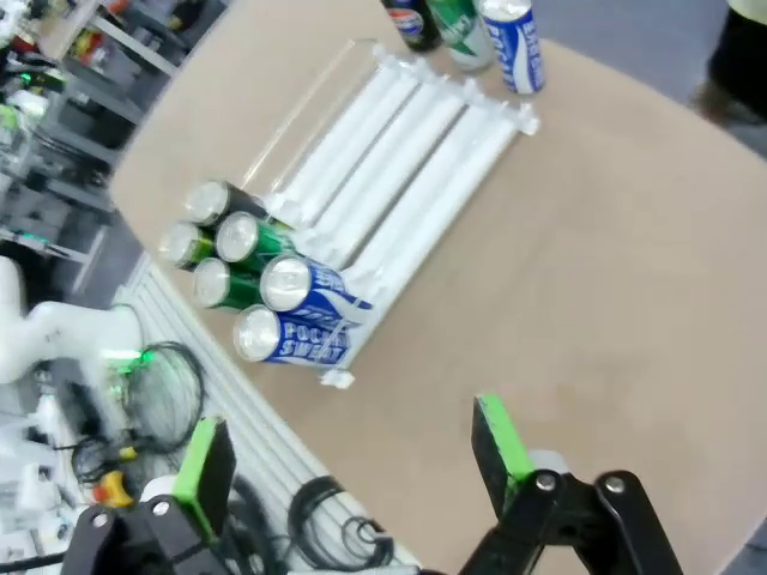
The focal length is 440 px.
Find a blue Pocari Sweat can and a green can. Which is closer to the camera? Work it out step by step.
Blue Pocari Sweat can: pixel (509, 23), depth ≈ 34.7 cm
Green can: pixel (248, 242), depth ≈ 40.2 cm
Compare the depths: 34.7 < 40.2
Closer to the camera: blue Pocari Sweat can
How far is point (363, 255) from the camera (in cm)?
50.4
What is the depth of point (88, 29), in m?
2.480
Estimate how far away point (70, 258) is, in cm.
224.3
